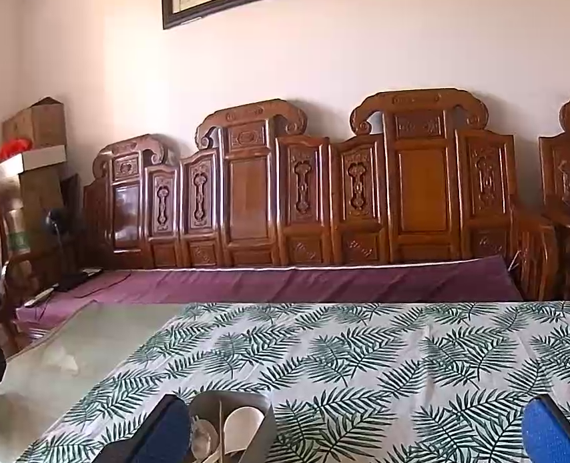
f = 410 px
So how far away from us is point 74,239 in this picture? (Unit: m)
1.992 meters
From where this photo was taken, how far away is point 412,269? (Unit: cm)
134.6 centimeters
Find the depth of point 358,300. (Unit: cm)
116.1 centimeters
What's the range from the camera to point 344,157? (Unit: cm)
155.4 centimeters
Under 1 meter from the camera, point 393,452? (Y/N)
Y
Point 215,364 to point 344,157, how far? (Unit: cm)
104.0 centimeters
